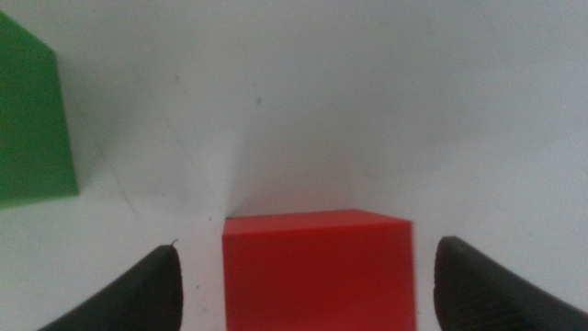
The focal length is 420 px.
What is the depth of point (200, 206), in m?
0.16
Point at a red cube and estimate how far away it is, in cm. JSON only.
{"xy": [317, 271], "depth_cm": 10.9}
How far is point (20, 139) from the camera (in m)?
0.12
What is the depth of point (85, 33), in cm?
15.1
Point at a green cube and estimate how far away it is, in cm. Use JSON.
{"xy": [32, 119], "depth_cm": 12.5}
